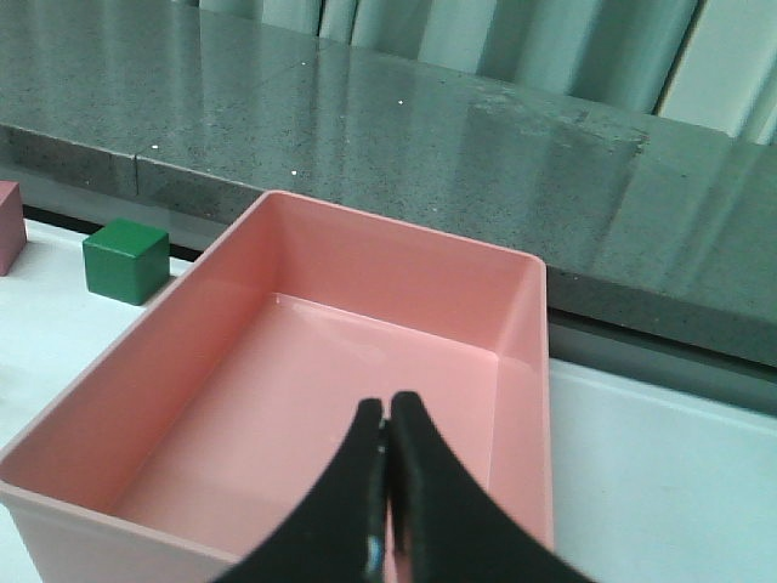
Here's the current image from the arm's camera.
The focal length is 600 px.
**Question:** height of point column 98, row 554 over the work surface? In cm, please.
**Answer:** 7.5 cm

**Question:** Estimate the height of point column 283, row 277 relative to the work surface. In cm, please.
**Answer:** 2.3 cm

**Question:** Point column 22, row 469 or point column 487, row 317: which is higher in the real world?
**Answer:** point column 22, row 469

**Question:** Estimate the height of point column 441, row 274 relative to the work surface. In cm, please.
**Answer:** 6.8 cm

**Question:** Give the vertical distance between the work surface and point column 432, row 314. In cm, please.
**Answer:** 2.7 cm

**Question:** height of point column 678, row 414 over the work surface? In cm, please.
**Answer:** 0.0 cm

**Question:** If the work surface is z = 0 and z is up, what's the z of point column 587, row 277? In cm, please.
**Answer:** 9.2 cm

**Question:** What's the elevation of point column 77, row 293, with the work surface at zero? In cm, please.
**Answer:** 0.0 cm

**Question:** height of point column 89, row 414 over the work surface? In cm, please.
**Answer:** 8.2 cm

